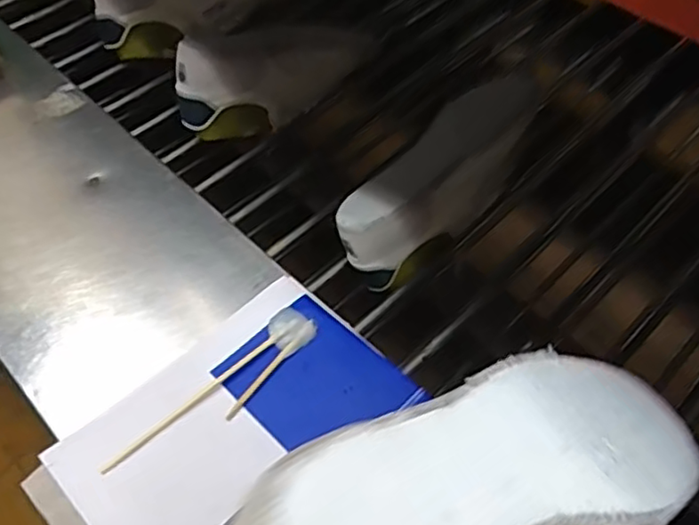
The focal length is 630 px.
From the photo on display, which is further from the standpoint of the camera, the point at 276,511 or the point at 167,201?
the point at 167,201

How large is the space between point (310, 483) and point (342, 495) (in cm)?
1.3

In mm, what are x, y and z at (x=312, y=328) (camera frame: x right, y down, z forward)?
(-32, 57, 545)

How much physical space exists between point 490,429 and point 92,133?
1.974 ft

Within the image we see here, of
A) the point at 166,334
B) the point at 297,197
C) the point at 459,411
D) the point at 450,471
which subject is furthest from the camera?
the point at 297,197

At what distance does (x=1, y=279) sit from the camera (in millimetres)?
602

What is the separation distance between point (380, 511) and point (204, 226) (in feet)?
1.487

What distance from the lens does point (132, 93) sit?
83.7 cm

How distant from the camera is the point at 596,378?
0.342 metres

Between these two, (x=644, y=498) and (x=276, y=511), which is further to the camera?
(x=644, y=498)

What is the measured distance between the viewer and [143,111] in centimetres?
81.7

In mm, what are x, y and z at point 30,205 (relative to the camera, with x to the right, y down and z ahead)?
(-328, -58, 653)

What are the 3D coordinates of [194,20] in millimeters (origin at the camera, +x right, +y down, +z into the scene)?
(-206, -321, 840)

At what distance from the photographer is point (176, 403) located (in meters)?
0.505

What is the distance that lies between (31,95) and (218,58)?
252mm

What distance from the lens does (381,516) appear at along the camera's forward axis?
0.223m

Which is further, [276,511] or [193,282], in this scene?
[193,282]

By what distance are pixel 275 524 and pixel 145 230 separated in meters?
0.478

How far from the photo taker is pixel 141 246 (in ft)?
2.035

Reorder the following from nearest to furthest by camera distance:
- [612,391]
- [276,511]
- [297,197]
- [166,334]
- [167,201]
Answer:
[276,511], [612,391], [166,334], [167,201], [297,197]

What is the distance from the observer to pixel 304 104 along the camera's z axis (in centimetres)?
77.4

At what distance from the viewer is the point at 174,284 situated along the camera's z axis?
591 millimetres

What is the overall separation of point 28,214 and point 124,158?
11.5cm
